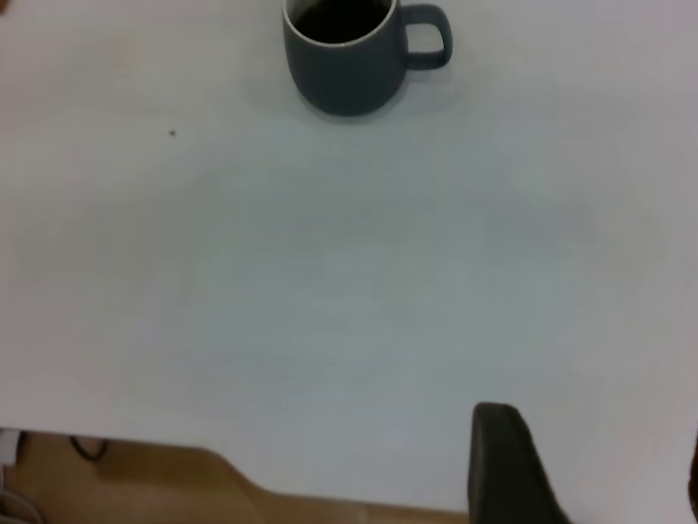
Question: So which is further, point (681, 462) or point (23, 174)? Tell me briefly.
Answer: Point (23, 174) is the more distant one.

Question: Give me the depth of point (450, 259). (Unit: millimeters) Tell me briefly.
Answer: Point (450, 259) sits about 480 millimetres away.

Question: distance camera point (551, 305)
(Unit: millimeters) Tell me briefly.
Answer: Around 463 millimetres.

